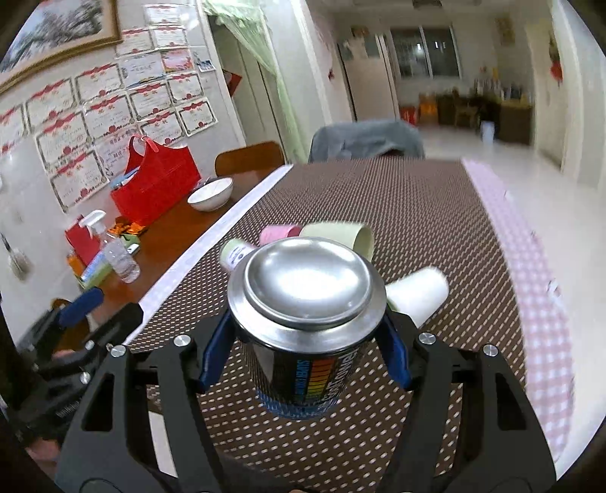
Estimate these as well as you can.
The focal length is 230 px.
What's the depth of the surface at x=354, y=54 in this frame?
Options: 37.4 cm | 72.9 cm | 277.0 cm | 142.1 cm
277.0 cm
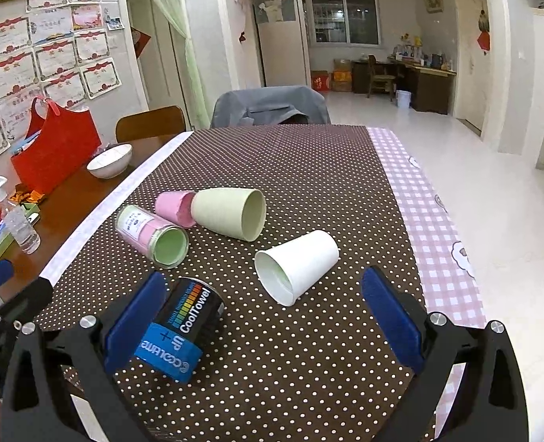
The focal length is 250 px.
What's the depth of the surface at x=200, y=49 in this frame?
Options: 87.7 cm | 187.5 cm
187.5 cm
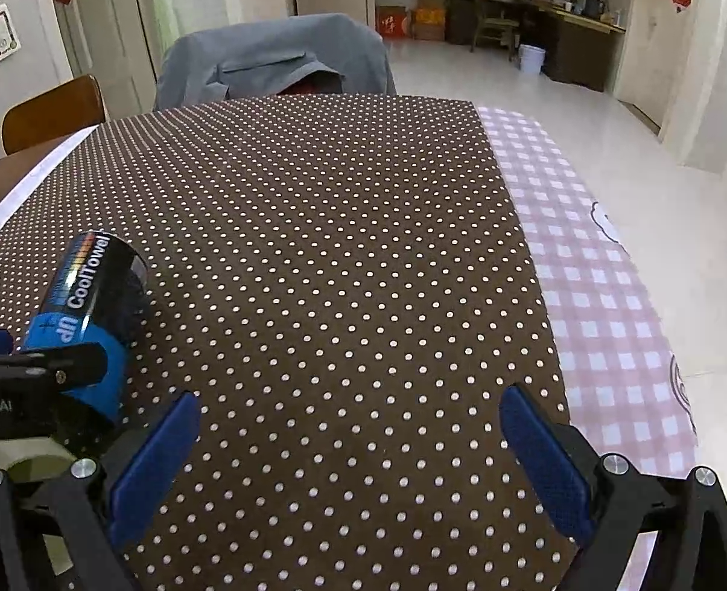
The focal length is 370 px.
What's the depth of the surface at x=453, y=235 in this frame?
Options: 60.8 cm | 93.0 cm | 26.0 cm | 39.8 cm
26.0 cm
